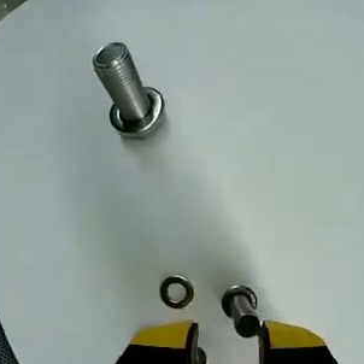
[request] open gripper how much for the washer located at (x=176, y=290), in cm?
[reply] 2.0cm.
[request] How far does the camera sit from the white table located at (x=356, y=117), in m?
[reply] 0.167m.
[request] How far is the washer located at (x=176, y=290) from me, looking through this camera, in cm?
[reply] 14.4cm.
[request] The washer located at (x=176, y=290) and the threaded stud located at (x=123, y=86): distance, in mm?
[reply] 119mm.
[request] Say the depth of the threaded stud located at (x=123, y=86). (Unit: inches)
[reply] 4.6in.
